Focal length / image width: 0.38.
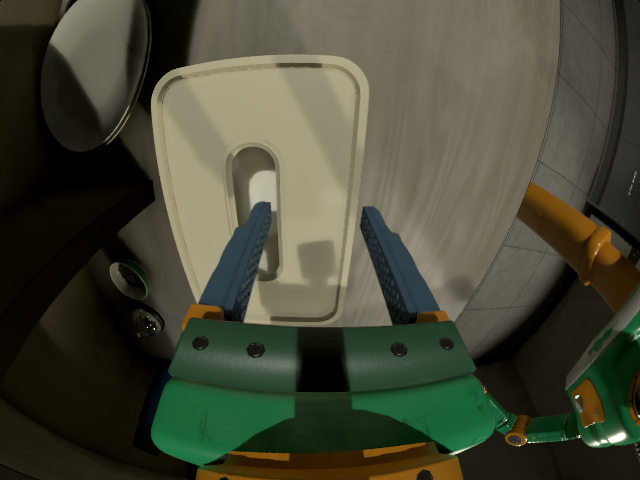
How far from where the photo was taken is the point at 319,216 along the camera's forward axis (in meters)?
0.155

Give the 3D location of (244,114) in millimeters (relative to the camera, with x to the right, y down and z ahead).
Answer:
(-43, -71, 119)

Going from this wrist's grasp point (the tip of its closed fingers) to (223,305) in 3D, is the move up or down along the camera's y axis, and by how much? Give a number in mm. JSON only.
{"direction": "down", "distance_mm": 41}

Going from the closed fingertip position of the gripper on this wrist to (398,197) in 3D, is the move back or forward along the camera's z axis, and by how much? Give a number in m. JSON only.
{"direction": "forward", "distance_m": 0.115}

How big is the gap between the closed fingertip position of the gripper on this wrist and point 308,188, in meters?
0.027

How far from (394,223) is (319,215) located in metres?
0.176

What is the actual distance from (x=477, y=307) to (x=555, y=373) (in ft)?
5.089

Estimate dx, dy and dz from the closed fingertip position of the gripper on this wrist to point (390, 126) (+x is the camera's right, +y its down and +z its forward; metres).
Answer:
(0.080, -0.107, 0.069)

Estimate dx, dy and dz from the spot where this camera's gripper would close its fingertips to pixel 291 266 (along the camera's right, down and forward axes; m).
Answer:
(-0.019, 0.038, 0.009)

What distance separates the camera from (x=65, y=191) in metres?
0.197

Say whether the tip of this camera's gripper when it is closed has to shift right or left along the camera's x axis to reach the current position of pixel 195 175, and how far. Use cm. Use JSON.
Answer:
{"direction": "left", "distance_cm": 7.7}

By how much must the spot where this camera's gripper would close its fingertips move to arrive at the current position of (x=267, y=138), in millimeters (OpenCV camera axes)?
(-28, -40, -40)

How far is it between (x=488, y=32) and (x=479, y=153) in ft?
0.545

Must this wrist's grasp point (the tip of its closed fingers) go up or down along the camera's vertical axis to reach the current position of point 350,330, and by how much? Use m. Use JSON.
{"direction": "down", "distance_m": 0.043}

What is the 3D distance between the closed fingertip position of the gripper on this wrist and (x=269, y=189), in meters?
0.046

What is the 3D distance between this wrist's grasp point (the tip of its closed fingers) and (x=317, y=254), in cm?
2.9

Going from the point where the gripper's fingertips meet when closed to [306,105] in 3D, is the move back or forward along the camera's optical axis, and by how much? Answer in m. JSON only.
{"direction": "back", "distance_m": 0.049}

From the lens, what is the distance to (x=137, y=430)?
0.309 meters

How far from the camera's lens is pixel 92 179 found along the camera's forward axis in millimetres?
238

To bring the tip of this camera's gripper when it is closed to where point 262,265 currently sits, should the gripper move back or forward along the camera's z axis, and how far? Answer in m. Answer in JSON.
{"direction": "forward", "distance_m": 0.056}
